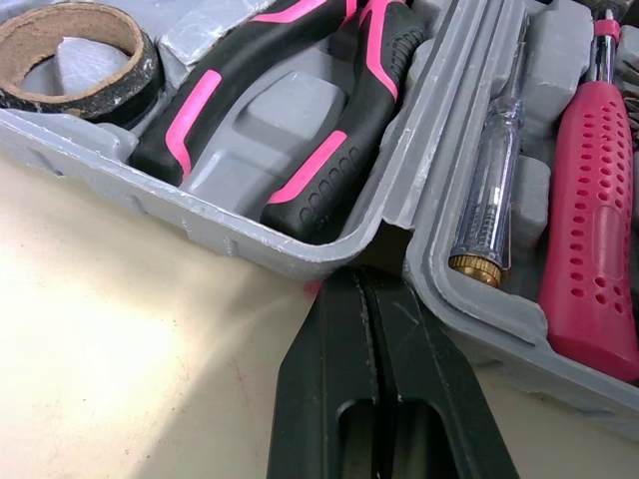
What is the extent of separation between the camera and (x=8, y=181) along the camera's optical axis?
95mm

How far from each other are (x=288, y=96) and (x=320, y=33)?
0.095 feet

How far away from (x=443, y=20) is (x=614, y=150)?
0.216ft

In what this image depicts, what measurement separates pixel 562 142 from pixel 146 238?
122 millimetres

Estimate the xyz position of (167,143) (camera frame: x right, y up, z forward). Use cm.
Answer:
(-3.6, 2.3, 9.0)

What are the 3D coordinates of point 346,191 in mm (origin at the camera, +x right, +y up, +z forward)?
(6, 12, 94)

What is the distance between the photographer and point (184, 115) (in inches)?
3.67

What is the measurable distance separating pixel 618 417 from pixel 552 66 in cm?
10.9

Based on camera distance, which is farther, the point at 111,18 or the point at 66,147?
the point at 111,18

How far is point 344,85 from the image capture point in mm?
123

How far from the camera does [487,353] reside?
0.267 feet

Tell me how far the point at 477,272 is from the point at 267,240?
0.048m

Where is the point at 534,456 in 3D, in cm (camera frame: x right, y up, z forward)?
(4.8, -4.8, 8.8)

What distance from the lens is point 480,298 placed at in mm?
82

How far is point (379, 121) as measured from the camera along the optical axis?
103 mm

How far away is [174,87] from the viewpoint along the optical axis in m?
0.106

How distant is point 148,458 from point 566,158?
0.428 ft

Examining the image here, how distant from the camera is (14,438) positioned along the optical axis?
0.075 metres

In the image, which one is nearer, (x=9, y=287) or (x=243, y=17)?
(x=9, y=287)

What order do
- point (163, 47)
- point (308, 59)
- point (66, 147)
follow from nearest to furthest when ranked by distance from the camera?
1. point (66, 147)
2. point (163, 47)
3. point (308, 59)

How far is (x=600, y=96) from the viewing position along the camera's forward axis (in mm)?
124

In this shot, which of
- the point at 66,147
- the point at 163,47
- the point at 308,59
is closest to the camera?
the point at 66,147

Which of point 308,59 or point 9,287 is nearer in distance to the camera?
point 9,287
